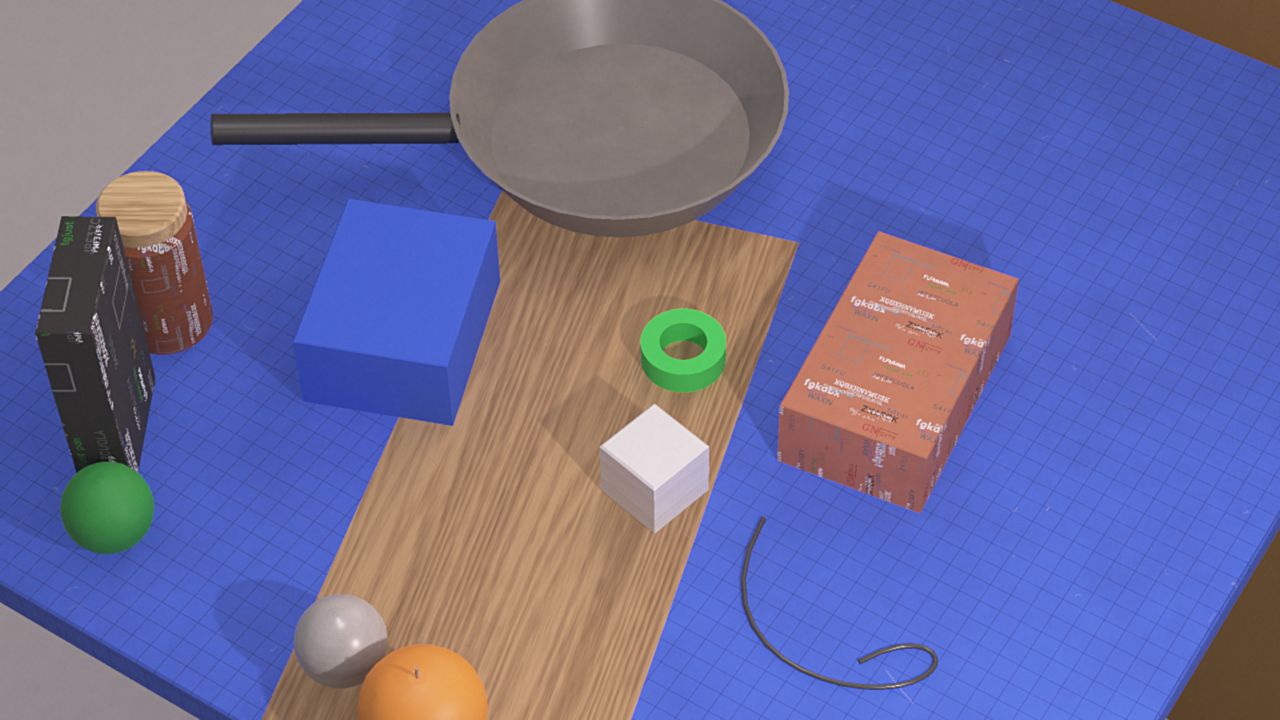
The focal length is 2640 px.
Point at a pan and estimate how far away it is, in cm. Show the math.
Location: (588, 111)
Edge pixels: (211, 119), (785, 119)
Apparent size = 785 - 211 = 574 px
Real size ~ 39.9 cm
Depth = focal length * real size / apparent size = 2640 * 39.9 / 574 = 183.5 cm
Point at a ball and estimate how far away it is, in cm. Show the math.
Location: (107, 508)
Edge pixels: (60, 508), (153, 508)
Apparent size = 153 - 60 = 93 px
Real size ~ 5.7 cm
Depth = focal length * real size / apparent size = 2640 * 5.7 / 93 = 161.8 cm
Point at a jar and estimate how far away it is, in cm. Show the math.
Location: (161, 258)
Edge pixels: (130, 271), (198, 245)
Apparent size = sqrt((198 - 130)**2 + (271 - 245)**2) = 73 px
Real size ~ 4.8 cm
Depth = focal length * real size / apparent size = 2640 * 4.8 / 73 = 173.6 cm
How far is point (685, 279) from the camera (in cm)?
181.7
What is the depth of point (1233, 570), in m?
1.660
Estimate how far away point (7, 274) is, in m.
2.981
